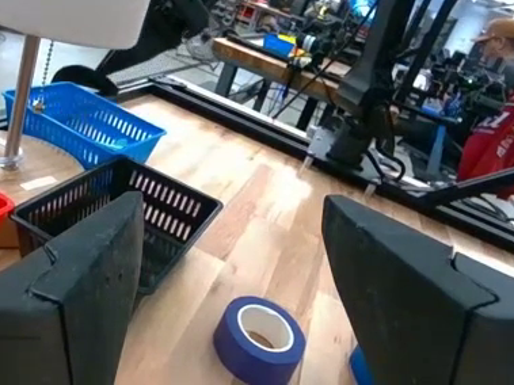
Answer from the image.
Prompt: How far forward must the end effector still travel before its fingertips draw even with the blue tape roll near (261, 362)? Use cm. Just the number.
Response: 13.3

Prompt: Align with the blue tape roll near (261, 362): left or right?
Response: right

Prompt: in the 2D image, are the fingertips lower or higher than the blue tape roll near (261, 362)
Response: higher

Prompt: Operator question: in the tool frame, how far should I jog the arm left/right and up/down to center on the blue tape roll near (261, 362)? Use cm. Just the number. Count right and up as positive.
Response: [3.4, -18.5]

